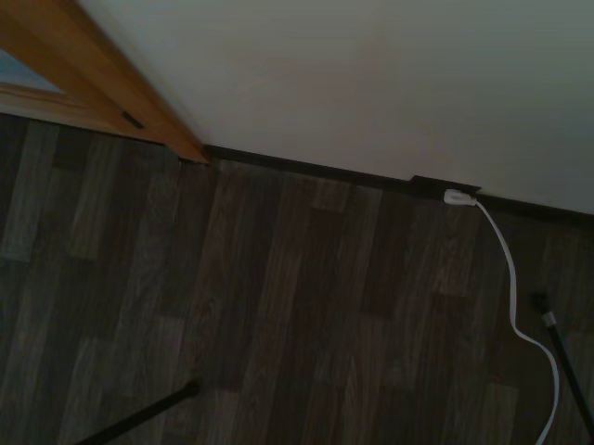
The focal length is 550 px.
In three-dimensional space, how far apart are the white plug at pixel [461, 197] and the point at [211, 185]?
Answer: Approximately 47.7 cm
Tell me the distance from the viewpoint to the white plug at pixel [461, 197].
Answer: Approximately 101.1 cm
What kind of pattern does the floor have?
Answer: Dark wood-grain planks
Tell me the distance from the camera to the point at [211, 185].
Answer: Approximately 109.5 cm
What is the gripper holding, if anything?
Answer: Nothing
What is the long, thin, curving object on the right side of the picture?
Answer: A white cable
